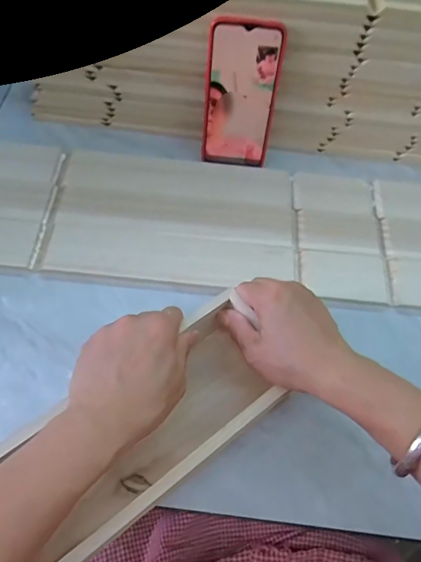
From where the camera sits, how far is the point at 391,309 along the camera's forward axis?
0.461 metres

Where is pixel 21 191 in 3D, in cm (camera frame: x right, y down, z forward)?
(-21.8, -10.3, 50.1)

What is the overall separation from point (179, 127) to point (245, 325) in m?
0.290

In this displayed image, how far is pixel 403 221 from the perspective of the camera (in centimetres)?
50.7

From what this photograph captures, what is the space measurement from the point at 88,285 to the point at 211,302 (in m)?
0.144

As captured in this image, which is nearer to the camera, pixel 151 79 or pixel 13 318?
pixel 13 318

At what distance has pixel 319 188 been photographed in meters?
0.535

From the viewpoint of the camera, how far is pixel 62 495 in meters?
0.253

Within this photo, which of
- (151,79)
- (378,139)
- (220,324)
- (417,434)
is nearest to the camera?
(417,434)

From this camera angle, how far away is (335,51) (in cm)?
45.5

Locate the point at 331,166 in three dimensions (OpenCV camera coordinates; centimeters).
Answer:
(15.6, -14.7, 56.0)

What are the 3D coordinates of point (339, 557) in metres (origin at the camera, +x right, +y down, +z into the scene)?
(0.118, 0.251, 0.395)

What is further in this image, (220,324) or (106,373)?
(220,324)

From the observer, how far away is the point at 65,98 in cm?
53.8

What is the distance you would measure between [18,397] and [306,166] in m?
0.422

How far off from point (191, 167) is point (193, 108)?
68 millimetres

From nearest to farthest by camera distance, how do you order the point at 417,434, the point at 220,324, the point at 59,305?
the point at 417,434, the point at 220,324, the point at 59,305

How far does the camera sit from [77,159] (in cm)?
53.2

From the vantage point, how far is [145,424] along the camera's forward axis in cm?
29.8

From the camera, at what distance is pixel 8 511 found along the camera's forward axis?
23.0 centimetres

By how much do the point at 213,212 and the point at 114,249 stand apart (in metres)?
0.124

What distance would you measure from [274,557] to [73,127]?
0.537 m

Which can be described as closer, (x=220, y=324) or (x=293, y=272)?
(x=220, y=324)
